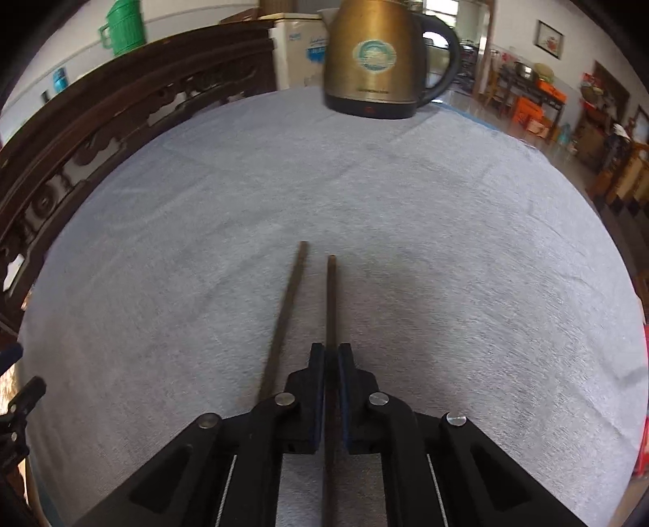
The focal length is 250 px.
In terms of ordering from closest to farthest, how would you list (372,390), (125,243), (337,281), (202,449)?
1. (202,449)
2. (372,390)
3. (337,281)
4. (125,243)

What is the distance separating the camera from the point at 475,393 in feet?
0.358

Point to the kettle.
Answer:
[373,61]

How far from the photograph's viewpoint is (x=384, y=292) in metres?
0.142

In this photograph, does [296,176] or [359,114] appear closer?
[296,176]

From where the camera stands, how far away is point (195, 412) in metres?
0.106

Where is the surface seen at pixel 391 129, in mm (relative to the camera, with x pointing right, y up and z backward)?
(77, 194, -260)

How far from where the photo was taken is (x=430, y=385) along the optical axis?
0.113 metres

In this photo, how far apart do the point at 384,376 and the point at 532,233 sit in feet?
0.638

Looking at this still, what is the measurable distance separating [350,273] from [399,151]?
0.168 metres

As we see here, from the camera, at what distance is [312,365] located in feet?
0.326

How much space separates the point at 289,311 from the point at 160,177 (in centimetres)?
24.4

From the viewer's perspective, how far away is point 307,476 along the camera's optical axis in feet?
0.300

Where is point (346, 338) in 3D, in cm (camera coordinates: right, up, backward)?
(0.9, -2.8, -12.8)

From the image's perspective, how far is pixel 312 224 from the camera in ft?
0.559

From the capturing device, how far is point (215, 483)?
0.163ft

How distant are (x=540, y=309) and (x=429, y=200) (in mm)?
124

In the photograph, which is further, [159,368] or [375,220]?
[375,220]
